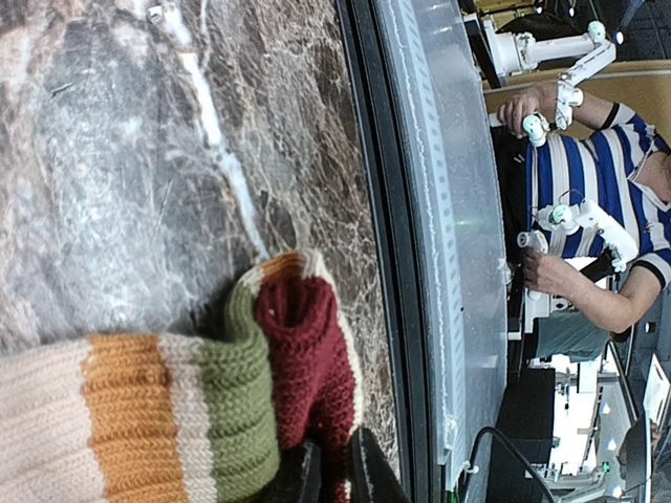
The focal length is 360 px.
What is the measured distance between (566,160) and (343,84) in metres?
0.802

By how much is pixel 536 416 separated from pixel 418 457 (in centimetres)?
43.1

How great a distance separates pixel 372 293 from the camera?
0.142 meters

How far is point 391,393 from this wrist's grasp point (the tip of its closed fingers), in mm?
69

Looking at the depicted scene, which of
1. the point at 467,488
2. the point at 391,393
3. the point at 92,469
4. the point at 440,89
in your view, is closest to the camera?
the point at 92,469

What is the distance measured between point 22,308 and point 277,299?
0.164 feet

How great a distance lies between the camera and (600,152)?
0.672 metres

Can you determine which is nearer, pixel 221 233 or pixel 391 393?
pixel 221 233

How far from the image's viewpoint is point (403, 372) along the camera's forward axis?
0.167 metres

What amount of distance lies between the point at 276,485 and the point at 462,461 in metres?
0.285

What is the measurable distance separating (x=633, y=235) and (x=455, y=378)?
0.755 m

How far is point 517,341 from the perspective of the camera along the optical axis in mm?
663

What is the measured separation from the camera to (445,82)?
0.914 feet

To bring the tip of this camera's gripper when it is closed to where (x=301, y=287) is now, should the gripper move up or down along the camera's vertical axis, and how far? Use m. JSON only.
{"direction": "up", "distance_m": 0.046}

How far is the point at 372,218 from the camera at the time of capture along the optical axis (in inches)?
5.77

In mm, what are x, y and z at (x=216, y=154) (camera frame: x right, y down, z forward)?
(-26, -23, 79)

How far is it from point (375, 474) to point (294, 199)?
7.5cm

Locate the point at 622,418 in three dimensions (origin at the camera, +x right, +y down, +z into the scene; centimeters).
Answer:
(320.6, 179.5, 269.3)

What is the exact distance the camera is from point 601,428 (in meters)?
2.801

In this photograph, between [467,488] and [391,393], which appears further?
[467,488]

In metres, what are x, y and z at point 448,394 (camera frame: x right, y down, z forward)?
(0.082, 0.096, 0.222)

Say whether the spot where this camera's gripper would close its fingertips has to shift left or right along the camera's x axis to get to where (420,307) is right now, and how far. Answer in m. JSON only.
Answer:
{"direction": "right", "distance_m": 0.050}

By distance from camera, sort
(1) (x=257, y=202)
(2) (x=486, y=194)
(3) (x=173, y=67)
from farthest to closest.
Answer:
1. (2) (x=486, y=194)
2. (1) (x=257, y=202)
3. (3) (x=173, y=67)

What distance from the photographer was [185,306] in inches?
2.76

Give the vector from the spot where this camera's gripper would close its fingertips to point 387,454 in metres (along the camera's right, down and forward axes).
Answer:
(0.026, 0.040, 0.056)

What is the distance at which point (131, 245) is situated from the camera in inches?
2.39

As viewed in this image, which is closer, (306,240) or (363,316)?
(306,240)
